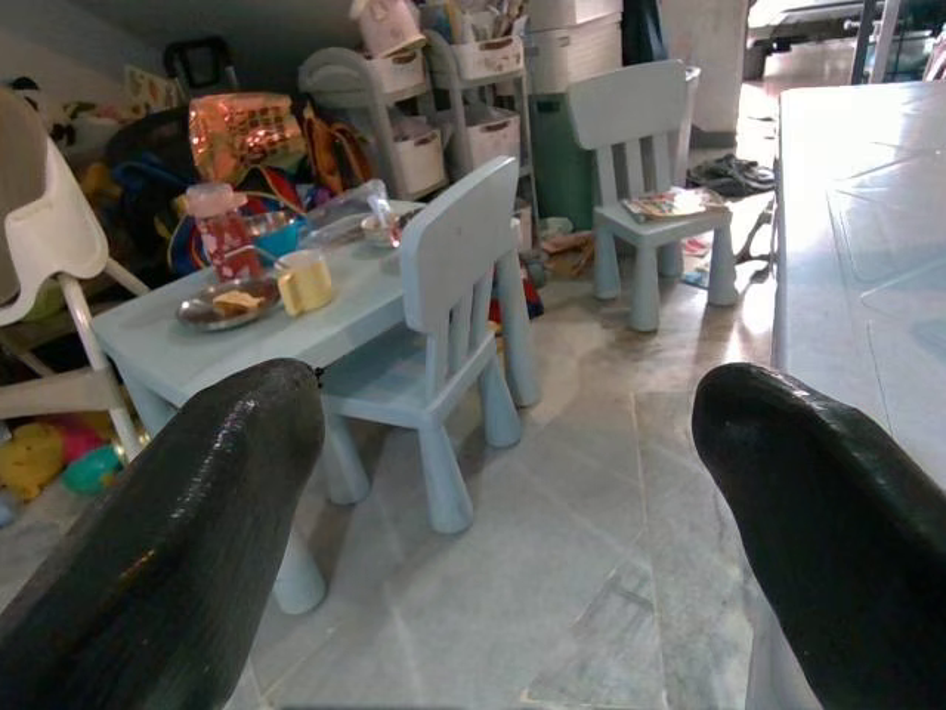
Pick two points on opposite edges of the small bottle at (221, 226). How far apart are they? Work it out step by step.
Physical size ≈ 16.3 cm
Edges: (212, 184), (233, 278)
Size in pixels = √((233 - 212)² + (278 - 184)²) = 96 px
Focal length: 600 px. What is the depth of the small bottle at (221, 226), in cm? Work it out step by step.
Distance from the camera = focal length × physical size / size in pixels = 600 × 16.3 / 96 = 101.9 cm
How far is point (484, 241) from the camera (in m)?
0.994
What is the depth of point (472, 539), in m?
1.089
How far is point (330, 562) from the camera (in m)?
1.083
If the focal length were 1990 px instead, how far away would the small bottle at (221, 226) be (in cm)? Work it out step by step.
Distance from the camera = focal length × physical size / size in pixels = 1990 × 16.3 / 96 = 337.9 cm
